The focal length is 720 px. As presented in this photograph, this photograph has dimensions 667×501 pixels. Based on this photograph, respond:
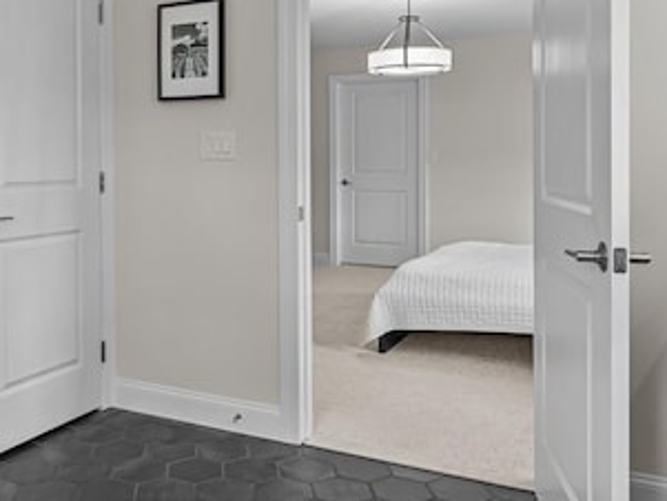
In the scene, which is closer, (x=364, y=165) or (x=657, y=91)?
(x=657, y=91)

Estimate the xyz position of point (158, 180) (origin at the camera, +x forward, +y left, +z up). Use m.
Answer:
(3.19, 0.80, 0.32)

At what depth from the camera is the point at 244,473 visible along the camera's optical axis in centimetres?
272

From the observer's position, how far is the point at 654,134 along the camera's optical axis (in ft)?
8.08

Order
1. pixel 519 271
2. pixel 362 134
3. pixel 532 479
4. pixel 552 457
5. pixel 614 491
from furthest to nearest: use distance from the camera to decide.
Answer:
pixel 362 134 > pixel 519 271 > pixel 532 479 > pixel 552 457 > pixel 614 491

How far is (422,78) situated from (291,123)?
4.87m

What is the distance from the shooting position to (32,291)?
2.85 m

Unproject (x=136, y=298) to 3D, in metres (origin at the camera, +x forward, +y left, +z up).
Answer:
(3.29, 0.92, -0.22)

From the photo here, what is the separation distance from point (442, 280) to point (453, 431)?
1355 millimetres

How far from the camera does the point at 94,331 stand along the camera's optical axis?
3219mm

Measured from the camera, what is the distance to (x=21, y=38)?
2665mm

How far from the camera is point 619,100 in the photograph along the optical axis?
170 cm

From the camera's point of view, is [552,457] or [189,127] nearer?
[552,457]

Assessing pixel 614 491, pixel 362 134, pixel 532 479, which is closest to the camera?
pixel 614 491

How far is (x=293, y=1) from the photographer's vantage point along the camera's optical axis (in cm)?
285

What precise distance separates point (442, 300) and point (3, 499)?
2.75 m

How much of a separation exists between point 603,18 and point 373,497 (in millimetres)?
1702

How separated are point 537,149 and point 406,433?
1355 mm

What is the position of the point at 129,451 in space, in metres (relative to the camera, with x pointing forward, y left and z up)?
(2.86, 0.82, -0.80)

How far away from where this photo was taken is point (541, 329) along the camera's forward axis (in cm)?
254

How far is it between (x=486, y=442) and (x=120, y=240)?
179 cm

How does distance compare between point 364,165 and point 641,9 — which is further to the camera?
point 364,165

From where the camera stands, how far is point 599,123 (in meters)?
1.80
